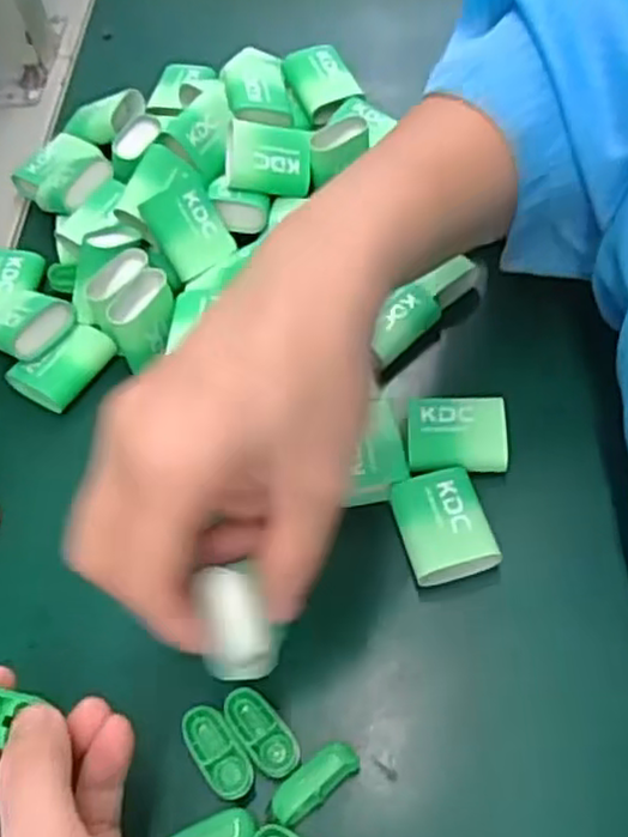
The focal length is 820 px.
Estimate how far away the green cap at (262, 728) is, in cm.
29.5
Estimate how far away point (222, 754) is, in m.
0.289
